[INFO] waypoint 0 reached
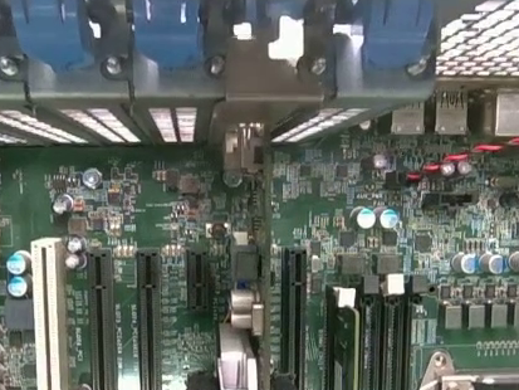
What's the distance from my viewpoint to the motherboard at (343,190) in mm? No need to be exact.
I'd estimate 216 mm.

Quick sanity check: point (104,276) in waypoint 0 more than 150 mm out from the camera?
yes

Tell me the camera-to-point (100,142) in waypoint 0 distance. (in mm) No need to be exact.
Estimated at 192 mm.

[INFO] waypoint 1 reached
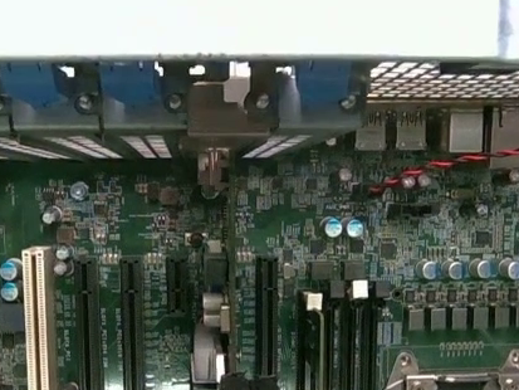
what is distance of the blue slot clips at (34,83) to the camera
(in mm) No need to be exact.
100 mm from the camera.

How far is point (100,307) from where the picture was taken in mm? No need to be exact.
Depth: 216 mm.

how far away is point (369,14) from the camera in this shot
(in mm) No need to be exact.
It's 79 mm away.

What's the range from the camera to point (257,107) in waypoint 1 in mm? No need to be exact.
Roughly 118 mm from the viewpoint.

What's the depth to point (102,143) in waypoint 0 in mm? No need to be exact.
Maybe 197 mm.

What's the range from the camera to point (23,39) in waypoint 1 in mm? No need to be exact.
71 mm or so.

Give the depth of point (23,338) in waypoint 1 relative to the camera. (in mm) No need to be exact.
That's 211 mm.

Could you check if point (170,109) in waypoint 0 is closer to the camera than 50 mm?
no

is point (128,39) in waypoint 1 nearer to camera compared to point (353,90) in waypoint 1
yes

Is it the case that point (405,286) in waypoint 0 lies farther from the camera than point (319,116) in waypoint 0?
yes

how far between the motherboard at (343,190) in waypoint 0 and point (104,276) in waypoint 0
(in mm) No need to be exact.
Roughly 107 mm in a straight line.

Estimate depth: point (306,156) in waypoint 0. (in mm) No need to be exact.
214 mm.

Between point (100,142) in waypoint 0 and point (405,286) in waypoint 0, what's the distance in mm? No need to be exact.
Just about 137 mm.

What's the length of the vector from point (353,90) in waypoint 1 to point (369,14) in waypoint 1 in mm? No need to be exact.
Around 39 mm.

